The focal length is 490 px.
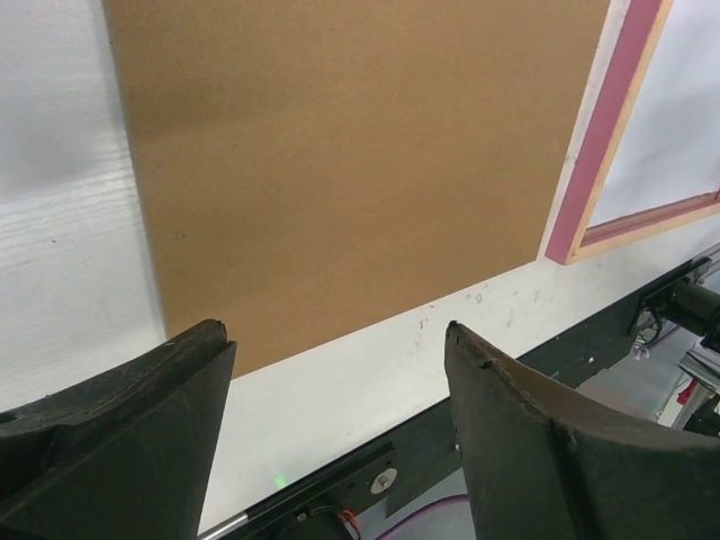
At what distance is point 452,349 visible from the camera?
0.136 m

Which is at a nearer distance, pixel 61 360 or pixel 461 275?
pixel 61 360

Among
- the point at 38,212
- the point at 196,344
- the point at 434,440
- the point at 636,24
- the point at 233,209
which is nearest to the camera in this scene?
the point at 196,344

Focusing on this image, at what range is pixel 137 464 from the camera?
0.278 feet

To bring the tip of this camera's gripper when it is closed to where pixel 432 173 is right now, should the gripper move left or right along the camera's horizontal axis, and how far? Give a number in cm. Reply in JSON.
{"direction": "right", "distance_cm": 5.1}

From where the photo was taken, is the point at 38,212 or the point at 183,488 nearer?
the point at 183,488

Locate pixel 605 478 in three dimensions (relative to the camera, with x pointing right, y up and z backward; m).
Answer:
(0.027, -0.023, -0.052)

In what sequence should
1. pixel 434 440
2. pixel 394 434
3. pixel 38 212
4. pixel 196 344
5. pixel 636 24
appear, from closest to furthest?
pixel 196 344
pixel 38 212
pixel 636 24
pixel 394 434
pixel 434 440

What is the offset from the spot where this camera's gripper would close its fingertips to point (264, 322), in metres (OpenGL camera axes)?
(-0.046, -0.011, -0.124)

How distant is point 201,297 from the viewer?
0.792 ft

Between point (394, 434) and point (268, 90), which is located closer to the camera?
point (268, 90)

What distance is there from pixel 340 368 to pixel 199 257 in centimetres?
14.5

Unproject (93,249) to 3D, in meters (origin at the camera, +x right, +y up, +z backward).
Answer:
(-0.111, 0.009, -0.201)

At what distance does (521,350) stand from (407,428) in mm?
152

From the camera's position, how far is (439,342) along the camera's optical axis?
1.309ft

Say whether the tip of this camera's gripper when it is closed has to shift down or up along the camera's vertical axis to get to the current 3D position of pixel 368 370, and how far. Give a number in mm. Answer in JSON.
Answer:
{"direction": "down", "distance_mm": 55}

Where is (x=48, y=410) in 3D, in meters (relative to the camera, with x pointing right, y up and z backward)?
(-0.050, -0.023, -0.077)

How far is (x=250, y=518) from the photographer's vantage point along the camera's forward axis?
35.7 cm

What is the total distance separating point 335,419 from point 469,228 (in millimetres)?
171

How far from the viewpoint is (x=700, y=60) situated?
42.8 cm

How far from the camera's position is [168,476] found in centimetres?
9.8

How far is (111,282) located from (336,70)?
140 millimetres

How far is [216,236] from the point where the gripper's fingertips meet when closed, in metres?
0.107

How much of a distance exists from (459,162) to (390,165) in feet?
0.184

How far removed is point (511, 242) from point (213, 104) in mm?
261

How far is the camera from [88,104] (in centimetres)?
17.5

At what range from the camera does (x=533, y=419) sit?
7.6 centimetres
